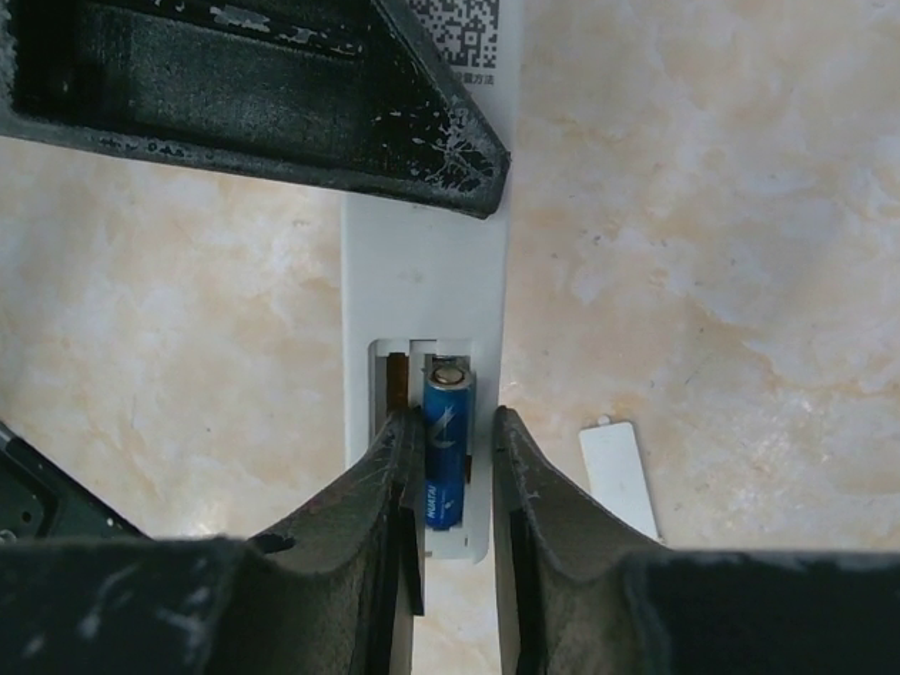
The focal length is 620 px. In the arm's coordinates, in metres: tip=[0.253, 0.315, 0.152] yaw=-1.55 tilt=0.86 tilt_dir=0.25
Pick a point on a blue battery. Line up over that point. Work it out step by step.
Blue battery: at (448, 381)
Spot straight below the gripper: (539, 372)
Offset right in the picture: about 0.001 m
Offset up in the picture: about 0.011 m
Picture right, in the arm's axes = (cos(yaw), sin(yaw)) = (cos(-1.55), sin(-1.55)) = (0.021, -1.000)
Picture up, in the arm's axes = (-sin(yaw), cos(yaw)) = (1.000, 0.021)
Move = offset right * picture right + offset up * picture up = 0.001 * (0.021, -1.000) + 0.011 * (1.000, 0.021) = (0.011, -0.001) m
New position = tip + move = (0.253, 0.315) + (0.011, -0.001) = (0.264, 0.314) m
Length of the move = sqrt(0.011^2 + (-0.001)^2) = 0.011 m
Lined up before moving (within 0.02 m)? 0.011 < 0.02, so yes
